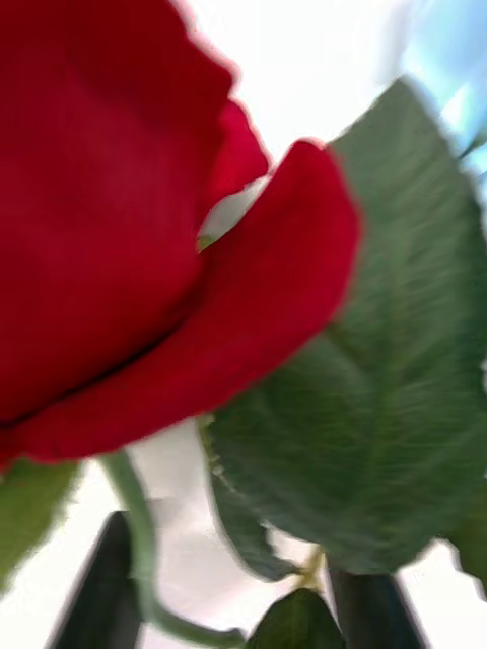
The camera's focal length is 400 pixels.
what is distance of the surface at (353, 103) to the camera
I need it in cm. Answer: 9.8
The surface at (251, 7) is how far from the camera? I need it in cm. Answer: 8.8
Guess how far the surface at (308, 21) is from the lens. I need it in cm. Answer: 9.1
